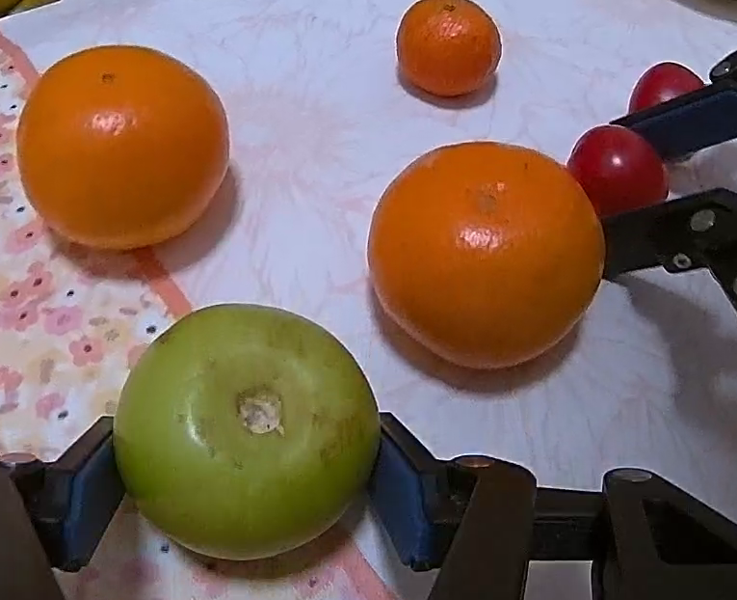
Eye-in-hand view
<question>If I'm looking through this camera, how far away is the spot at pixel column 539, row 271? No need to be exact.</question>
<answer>roughly 6 inches</answer>
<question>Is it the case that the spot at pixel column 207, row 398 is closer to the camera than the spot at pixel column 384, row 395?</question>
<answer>yes</answer>
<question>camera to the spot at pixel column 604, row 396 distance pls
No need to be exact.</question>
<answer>roughly 7 inches</answer>
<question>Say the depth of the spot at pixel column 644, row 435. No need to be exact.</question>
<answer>roughly 7 inches</answer>
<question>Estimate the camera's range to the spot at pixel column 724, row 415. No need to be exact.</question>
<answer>roughly 7 inches</answer>
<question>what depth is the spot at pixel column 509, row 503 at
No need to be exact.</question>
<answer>roughly 4 inches</answer>
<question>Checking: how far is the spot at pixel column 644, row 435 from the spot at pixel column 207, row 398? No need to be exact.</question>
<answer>roughly 5 inches</answer>
